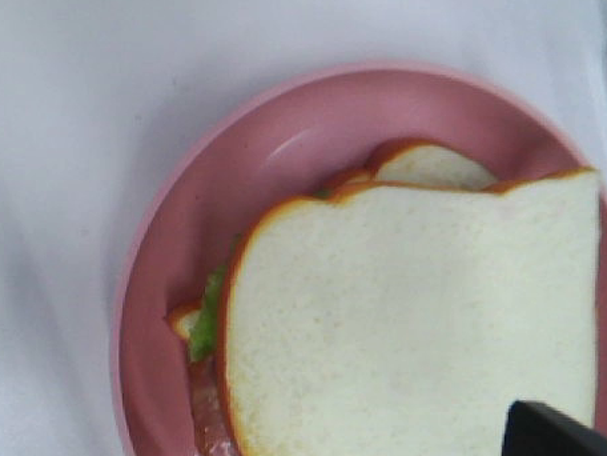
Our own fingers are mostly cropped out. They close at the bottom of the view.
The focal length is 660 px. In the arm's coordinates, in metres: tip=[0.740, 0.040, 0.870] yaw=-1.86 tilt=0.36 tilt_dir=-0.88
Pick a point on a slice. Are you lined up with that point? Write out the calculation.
Slice: at (390, 314)
Going straight down, the gripper lands at: (158, 341)
Offset right in the image ≈ 0.070 m
Offset up in the image ≈ 0.016 m
Image right, in the arm's axes = (cos(yaw), sin(yaw)) = (cos(-1.86), sin(-1.86)) = (-0.285, -0.958)
Image up, in the arm's axes = (-sin(yaw), cos(yaw)) = (0.958, -0.285)
Move = offset right × image right + offset up × image up = 0.070 × (-0.285, -0.958) + 0.016 × (0.958, -0.285) = (-0.005, -0.072) m
Goal = tip + move = (0.740, 0.040) + (-0.005, -0.072) = (0.735, -0.032) m
Distance to move = √((-0.005)² + (-0.072)²) = 0.072 m
Lined up (within 0.02 m)? 0.072 ≥ 0.02, so no
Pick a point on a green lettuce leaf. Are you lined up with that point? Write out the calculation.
Green lettuce leaf: at (204, 334)
Going straight down, the gripper lands at: (158, 341)
Offset right in the image ≈ 0.014 m
Offset up in the image ≈ 0.005 m
Image right, in the arm's axes = (cos(yaw), sin(yaw)) = (cos(-1.86), sin(-1.86)) = (-0.285, -0.958)
Image up, in the arm's axes = (-sin(yaw), cos(yaw)) = (0.958, -0.285)
Move = offset right × image right + offset up × image up = 0.014 × (-0.285, -0.958) + 0.005 × (0.958, -0.285) = (0.001, -0.015) m
Goal = tip + move = (0.740, 0.040) + (0.001, -0.015) = (0.741, 0.025) m
Distance to move = √(0.001² + (-0.015)²) = 0.015 m
Lined up (within 0.02 m)? 0.015 < 0.02, so yes
